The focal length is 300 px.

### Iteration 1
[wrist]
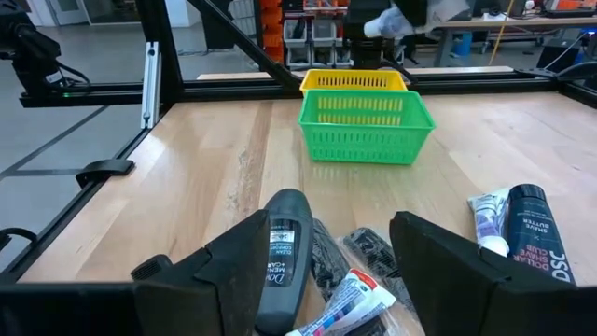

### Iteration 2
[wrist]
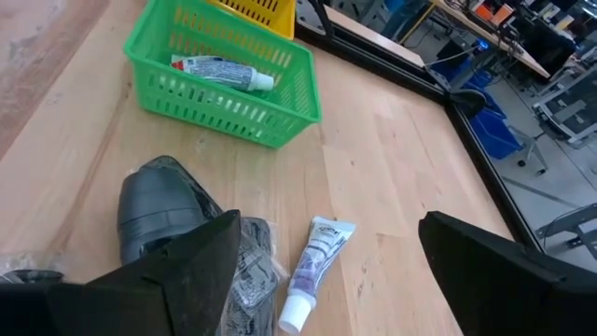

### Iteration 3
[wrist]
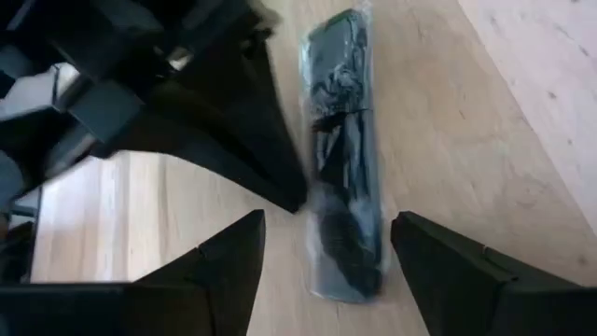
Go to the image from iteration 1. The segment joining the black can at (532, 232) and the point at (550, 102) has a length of 41 cm.
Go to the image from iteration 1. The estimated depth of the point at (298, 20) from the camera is 209 cm.
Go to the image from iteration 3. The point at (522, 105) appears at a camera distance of 10 cm.
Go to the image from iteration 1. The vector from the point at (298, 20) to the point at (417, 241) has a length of 226 cm.
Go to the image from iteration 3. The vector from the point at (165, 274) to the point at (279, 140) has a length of 8 cm.
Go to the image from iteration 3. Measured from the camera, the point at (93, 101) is 11 cm away.
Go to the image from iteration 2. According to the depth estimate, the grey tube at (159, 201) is 17 cm from the camera.
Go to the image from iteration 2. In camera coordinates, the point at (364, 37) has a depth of 52 cm.
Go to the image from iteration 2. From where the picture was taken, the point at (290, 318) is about 19 cm away.
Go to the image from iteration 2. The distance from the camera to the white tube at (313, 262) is 21 cm.
